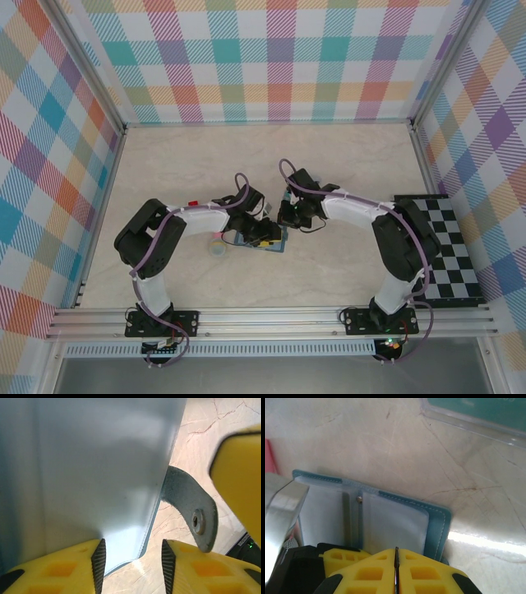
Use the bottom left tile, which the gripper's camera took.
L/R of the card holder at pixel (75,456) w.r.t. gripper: left
